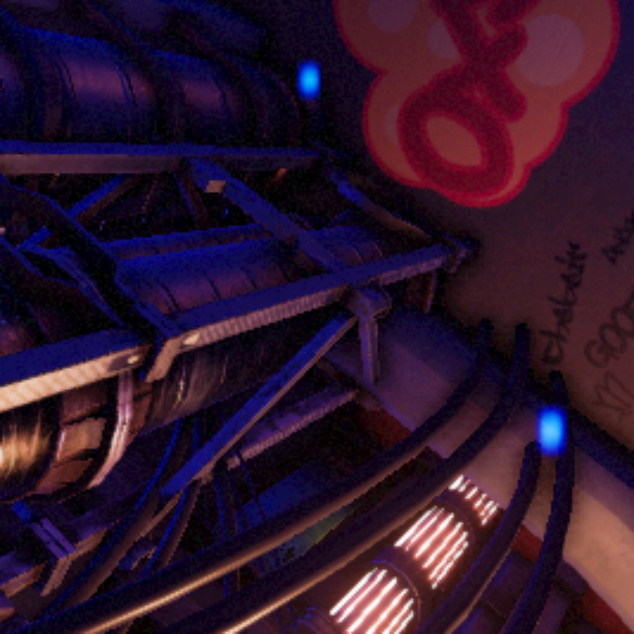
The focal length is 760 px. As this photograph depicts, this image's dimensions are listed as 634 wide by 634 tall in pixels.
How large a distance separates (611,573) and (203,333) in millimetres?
5257

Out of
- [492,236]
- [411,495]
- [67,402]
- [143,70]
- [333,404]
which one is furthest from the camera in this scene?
[492,236]

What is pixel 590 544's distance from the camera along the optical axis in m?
8.02

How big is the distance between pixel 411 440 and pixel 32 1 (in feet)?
18.9

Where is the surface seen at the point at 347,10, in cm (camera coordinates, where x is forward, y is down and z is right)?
(1016, -428, 45)

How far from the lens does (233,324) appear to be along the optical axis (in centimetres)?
555

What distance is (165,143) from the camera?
764 cm

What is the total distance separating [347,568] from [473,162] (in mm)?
5480

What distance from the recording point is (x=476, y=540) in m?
11.1

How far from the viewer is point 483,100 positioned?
938cm

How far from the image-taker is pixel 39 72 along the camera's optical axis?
6.38 m

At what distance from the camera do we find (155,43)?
9498 mm

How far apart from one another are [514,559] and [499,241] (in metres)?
5.58

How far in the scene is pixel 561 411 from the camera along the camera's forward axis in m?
8.65

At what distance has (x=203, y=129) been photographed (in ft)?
27.5

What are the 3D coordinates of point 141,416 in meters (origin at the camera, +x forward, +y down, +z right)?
(5.58, 0.65, -1.17)

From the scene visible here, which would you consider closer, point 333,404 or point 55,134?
point 55,134

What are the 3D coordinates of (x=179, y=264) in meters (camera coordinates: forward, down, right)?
(6.32, -0.46, -1.07)

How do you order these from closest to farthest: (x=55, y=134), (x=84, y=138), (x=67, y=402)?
(x=67, y=402)
(x=55, y=134)
(x=84, y=138)

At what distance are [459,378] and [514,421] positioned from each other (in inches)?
29.9

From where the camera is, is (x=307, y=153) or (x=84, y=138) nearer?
(x=84, y=138)

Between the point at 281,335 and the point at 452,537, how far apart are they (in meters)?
5.25

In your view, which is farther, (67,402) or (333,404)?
(333,404)
